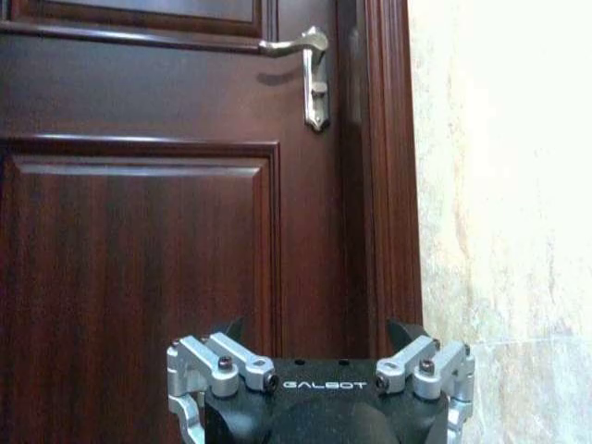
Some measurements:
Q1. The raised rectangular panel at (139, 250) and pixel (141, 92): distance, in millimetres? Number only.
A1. 195

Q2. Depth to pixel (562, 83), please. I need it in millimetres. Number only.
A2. 519

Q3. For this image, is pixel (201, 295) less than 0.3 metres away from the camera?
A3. No

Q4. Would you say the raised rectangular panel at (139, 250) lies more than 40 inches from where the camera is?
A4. No

